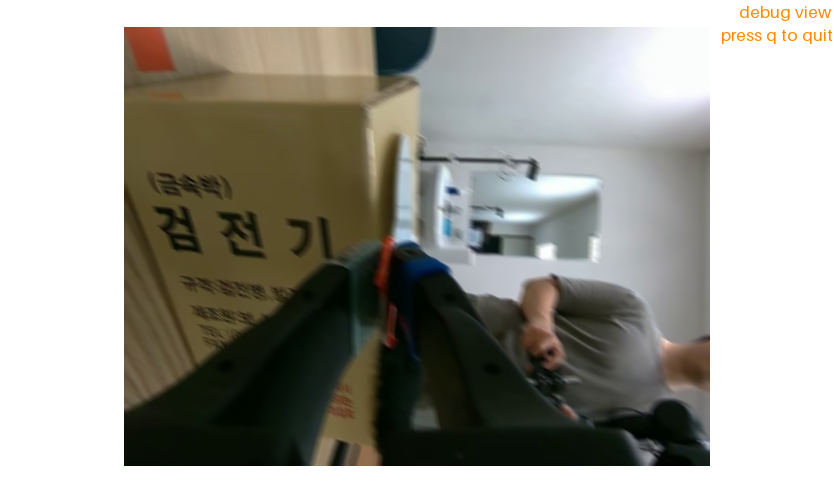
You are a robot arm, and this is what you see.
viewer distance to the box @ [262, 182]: 12.7 cm.
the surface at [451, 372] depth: 7.1 cm.
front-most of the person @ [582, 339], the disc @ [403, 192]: The disc.
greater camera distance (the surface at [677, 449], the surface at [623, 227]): The surface at [623, 227].
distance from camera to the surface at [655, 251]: 229.9 cm.
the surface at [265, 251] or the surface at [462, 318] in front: The surface at [462, 318].
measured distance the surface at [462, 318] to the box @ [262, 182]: 9.0 cm.
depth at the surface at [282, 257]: 14.1 cm.
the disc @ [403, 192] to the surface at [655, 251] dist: 263.5 cm.
